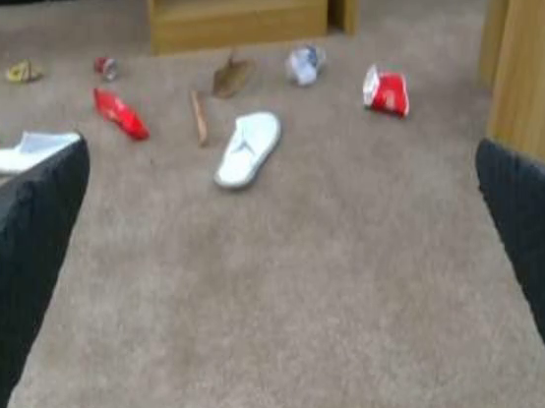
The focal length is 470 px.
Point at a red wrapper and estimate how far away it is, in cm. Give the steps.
Position in the image: (384, 88)
Endpoints: (363, 84), (407, 95)
Size in the image = sqrt((407 - 363)^2 + (95 - 84)^2) = 45 px
Actual size ≈ 11.1 cm
Depth = focal length * actual size / size in the image = 470 * 11.1 / 45 = 115.9 cm
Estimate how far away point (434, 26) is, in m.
1.630
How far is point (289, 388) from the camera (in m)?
0.653
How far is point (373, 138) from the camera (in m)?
1.120
